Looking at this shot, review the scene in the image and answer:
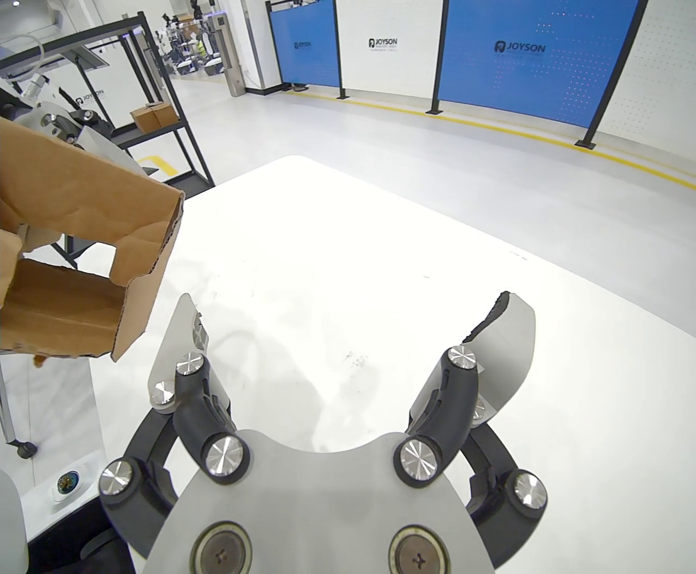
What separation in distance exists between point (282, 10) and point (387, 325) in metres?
4.41

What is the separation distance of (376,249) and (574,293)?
287mm

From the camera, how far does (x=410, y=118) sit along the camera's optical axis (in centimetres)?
244.5

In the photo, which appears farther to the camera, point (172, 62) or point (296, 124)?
point (172, 62)

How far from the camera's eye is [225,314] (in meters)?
0.39

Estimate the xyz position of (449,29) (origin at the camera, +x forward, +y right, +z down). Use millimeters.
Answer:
(1978, 1041, -2194)

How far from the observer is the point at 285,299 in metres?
0.39

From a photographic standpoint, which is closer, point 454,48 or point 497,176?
point 497,176

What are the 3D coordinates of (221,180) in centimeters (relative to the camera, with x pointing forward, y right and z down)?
(202.0, -83.9, -82.9)

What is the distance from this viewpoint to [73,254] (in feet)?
3.55

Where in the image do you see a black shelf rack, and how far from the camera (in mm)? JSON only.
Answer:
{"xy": [180, 125], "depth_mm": 1231}

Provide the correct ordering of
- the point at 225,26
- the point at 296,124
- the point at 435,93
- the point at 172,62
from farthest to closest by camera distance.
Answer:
the point at 172,62
the point at 225,26
the point at 296,124
the point at 435,93

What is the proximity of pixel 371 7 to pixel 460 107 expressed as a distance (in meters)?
1.30

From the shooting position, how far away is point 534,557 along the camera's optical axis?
7.17 inches

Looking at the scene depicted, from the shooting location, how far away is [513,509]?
0.06 metres

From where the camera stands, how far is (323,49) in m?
2.90

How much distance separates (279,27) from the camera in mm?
3152

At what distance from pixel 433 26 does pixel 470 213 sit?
1951mm
